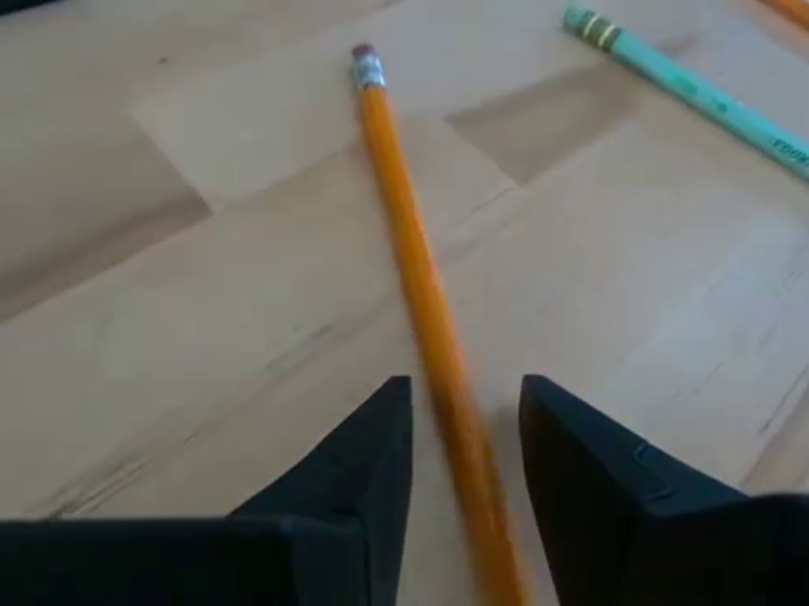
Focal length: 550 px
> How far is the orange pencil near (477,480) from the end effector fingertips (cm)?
Estimated at 1.6 centimetres.
